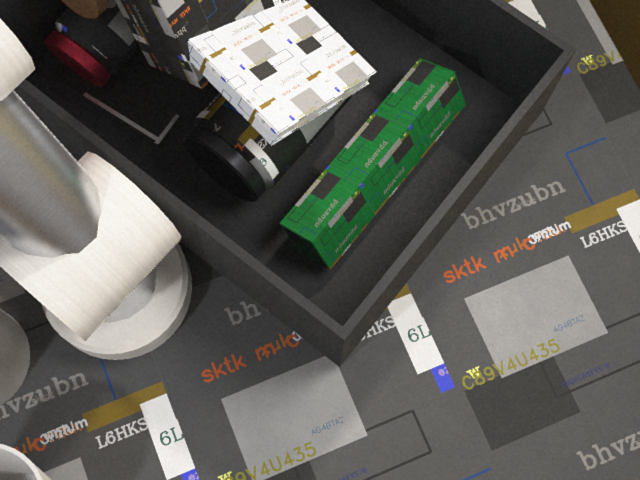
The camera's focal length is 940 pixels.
Prompt: Distance of the box @ (374, 163) relative to point (188, 75)?
Response: 6.7 inches

Prompt: Find the distance between point (357, 126) and the camera.
Response: 33.7 inches

Prompt: how much further back is the hex key @ (132, 123) compared to point (151, 227)
Response: 7.3 inches

Prompt: I want to know how far point (276, 153) is from the jar @ (93, 43).
Response: 7.5 inches

Prompt: How far is the hex key @ (132, 123) away from point (151, 227)?
Response: 8.5 inches

